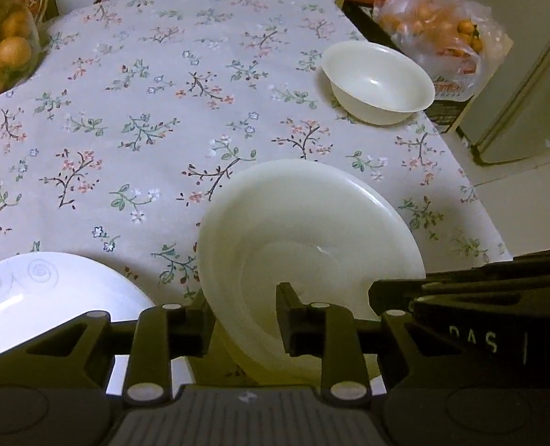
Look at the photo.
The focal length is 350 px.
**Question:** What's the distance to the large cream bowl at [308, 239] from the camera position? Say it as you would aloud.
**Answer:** Twenty centimetres

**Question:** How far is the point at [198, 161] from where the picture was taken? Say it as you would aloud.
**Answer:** Twenty-seven centimetres

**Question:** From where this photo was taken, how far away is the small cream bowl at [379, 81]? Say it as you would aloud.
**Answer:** Thirty-five centimetres

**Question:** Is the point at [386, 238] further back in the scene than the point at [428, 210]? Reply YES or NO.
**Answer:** NO

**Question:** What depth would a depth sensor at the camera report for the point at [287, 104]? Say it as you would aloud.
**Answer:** Thirty-three centimetres

